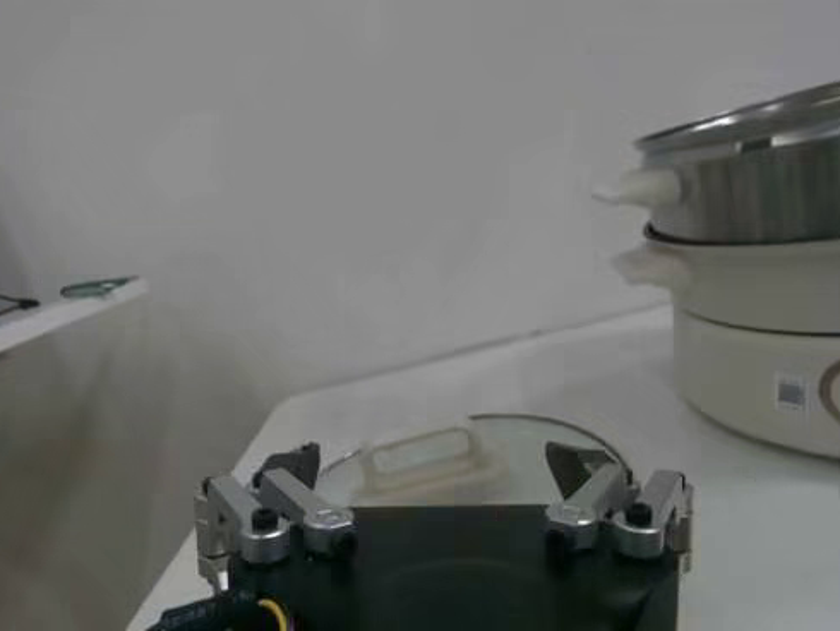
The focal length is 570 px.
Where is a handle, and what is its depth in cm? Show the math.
Location: (648, 187)
Edge pixels: (594, 189), (681, 189)
Span in pixels = 681 − 594 = 87 px
Physical span ≈ 6.3 cm
Depth = focal length × physical span / span in pixels = 570 × 6.3 / 87 = 41.3 cm
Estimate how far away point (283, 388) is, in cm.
79.7
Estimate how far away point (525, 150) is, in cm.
69.5
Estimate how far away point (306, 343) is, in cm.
77.8
